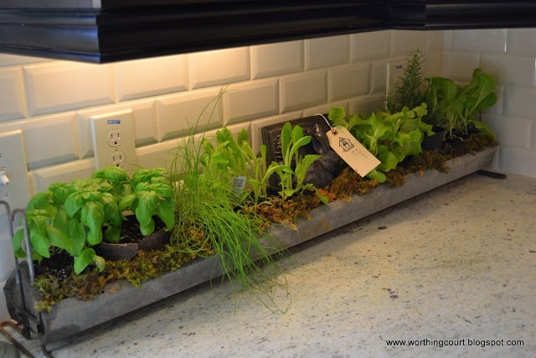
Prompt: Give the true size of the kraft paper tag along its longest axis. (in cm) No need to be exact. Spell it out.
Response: Eleven centimetres

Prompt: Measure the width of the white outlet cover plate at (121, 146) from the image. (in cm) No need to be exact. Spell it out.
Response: Seven centimetres

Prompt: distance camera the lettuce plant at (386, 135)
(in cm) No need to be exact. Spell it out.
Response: One hundred ninety-three centimetres

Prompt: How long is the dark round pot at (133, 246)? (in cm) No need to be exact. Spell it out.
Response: Eleven centimetres

